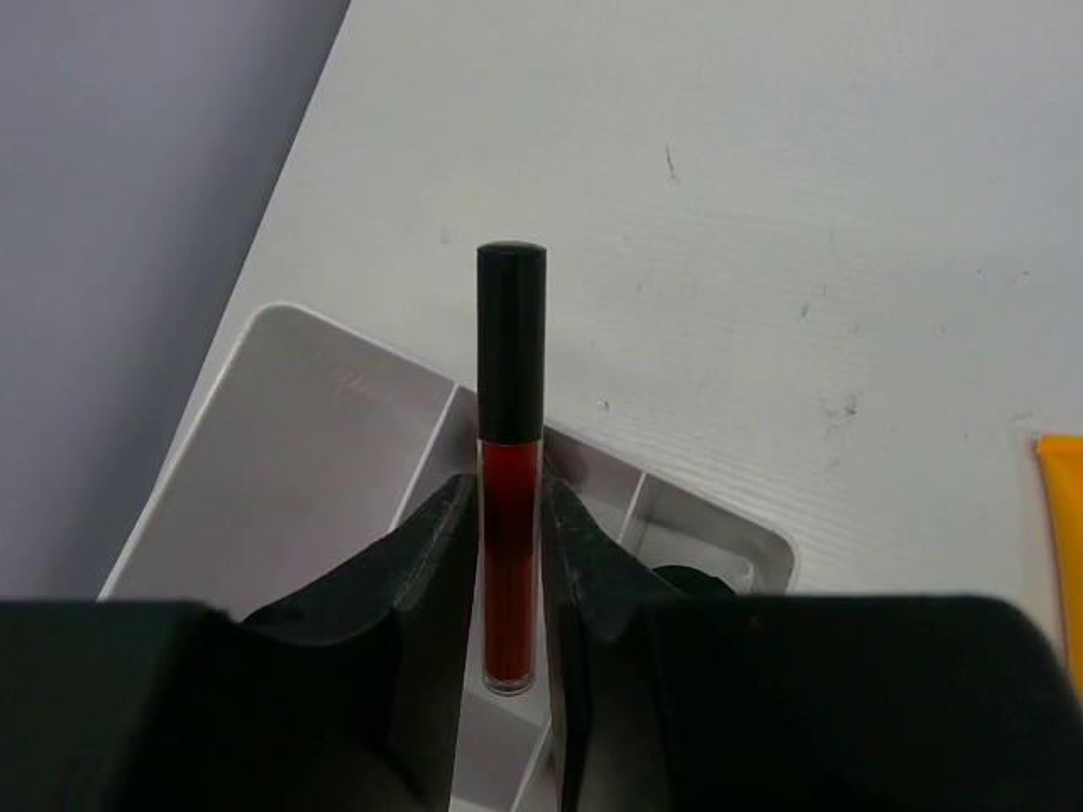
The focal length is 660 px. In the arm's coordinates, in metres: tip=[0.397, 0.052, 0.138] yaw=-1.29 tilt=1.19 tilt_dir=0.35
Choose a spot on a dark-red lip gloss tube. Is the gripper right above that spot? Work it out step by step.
Dark-red lip gloss tube: pixel (508, 389)
Going straight down, the gripper lands at: (510, 491)
Error right in the picture ~ 0.005 m
Error up in the picture ~ 0.014 m
Picture right, in the arm's axes = (cos(yaw), sin(yaw)) = (cos(-1.29), sin(-1.29)) = (0.277, -0.961)
Picture up, in the arm's axes = (-sin(yaw), cos(yaw)) = (0.961, 0.277)
Move = error right * picture right + error up * picture up = 0.005 * (0.277, -0.961) + 0.014 * (0.961, 0.277) = (0.015, -0.001) m
Goal = tip + move = (0.397, 0.052) + (0.015, -0.001) = (0.412, 0.051) m
Length of the move = sqrt(0.015**2 + (-0.001)**2) = 0.015 m
Lined up (within 0.02 m)? 0.015 < 0.02, so yes
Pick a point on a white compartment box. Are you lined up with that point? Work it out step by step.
White compartment box: pixel (305, 423)
Going straight down, the gripper lands at: (510, 491)
Error right in the picture ~ -0.064 m
Error up in the picture ~ 0.026 m
Picture right, in the arm's axes = (cos(yaw), sin(yaw)) = (cos(-1.29), sin(-1.29)) = (0.277, -0.961)
Picture up, in the arm's axes = (-sin(yaw), cos(yaw)) = (0.961, 0.277)
Move = error right * picture right + error up * picture up = -0.064 * (0.277, -0.961) + 0.026 * (0.961, 0.277) = (0.007, 0.069) m
Goal = tip + move = (0.397, 0.052) + (0.007, 0.069) = (0.404, 0.121) m
Length of the move = sqrt(0.007**2 + 0.069**2) = 0.069 m
Lined up (within 0.02 m)? 0.069 >= 0.02, so no
